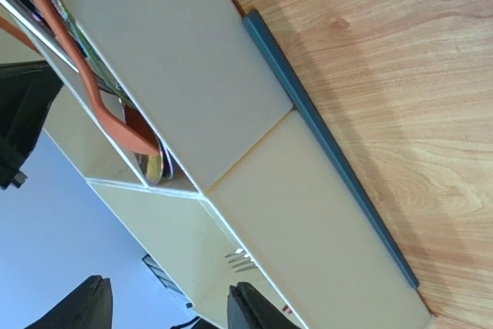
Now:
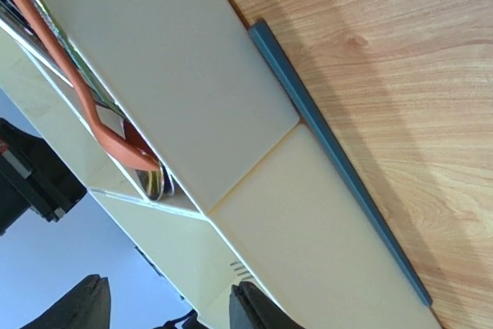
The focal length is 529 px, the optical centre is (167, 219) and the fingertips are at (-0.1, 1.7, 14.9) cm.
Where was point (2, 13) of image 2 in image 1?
out of view
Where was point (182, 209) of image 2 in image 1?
[181, 191]
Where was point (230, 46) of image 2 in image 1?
[228, 35]
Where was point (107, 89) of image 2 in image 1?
[113, 73]
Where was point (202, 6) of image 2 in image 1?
out of view
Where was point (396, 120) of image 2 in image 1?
[380, 99]
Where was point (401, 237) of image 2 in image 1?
[389, 220]
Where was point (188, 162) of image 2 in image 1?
[186, 141]
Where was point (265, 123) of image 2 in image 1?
[259, 110]
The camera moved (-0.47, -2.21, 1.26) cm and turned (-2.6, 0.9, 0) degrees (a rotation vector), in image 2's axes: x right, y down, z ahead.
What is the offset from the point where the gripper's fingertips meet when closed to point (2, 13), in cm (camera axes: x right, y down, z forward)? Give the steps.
Match in image 1: out of view, so can't triangulate
Estimated depth ≈ 21.4 cm
Right of the camera = (x - centre x) × depth / focal length = (2 - 167) × 21.4 / 529 = -6.7 cm
Down from the camera = (y - centre y) × depth / focal length = (13 - 219) × 21.4 / 529 = -8.3 cm
Offset = (right, down, depth) - fingertips = (-6.7, -8.3, 21.4) - (-0.1, 1.7, 14.9) = (-6.6, -10.0, 6.5) cm
Between the fingers? no
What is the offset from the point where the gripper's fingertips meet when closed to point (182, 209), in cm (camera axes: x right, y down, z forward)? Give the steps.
Match in image 1: (181, 191)
Lens distortion: small
Corrected for the turn = (181, 191) rotated by (2.6, -0.9, 0) degrees = (173, 167)
Disparity in y = 167 - 209 = -42 px
Pixels from centre = 167 - 219 = -52 px
Depth = (focal length × move down - pixels from centre × move ahead) / disparity = (529 × (-2.21) - (-52) × 1.26) / (-42) = (-1169.09 - (-65.52)) / (-42) = -1103.57 / (-42) = 26.3 cm
Right of the camera = (x - centre x) × depth / focal length = (182 - 167) × 26.3 / 529 = 0.7 cm
Down from the camera = (y - centre y) × depth / focal length = (209 - 219) × 26.3 / 529 = -0.5 cm
Offset = (right, down, depth) - fingertips = (0.7, -0.5, 26.3) - (-0.1, 1.7, 14.9) = (0.8, -2.2, 11.4) cm
Between the fingers? no
